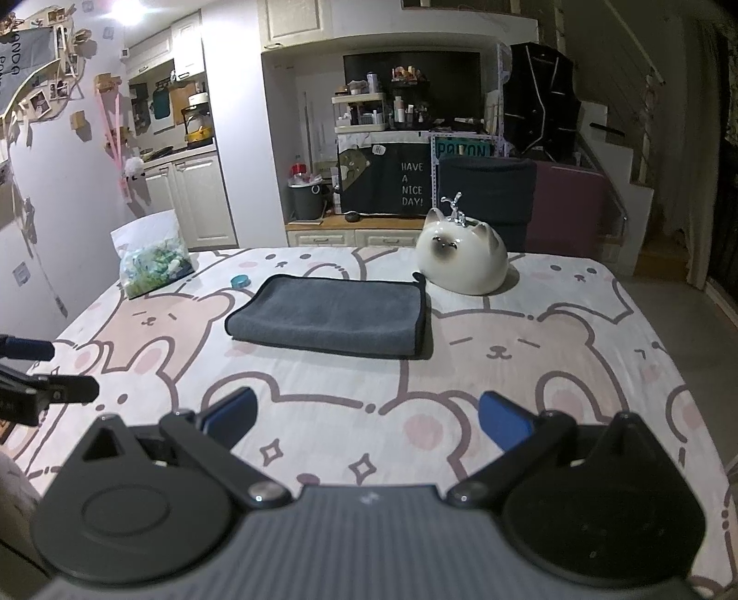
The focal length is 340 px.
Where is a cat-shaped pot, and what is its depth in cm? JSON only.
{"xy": [465, 259], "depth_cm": 52.8}
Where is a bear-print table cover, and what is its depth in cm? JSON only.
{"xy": [562, 338], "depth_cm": 45.1}
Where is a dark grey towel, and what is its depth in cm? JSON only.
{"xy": [306, 313], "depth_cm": 52.6}
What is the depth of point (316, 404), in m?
0.39
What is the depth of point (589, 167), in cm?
165.1
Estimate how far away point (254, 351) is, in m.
0.48
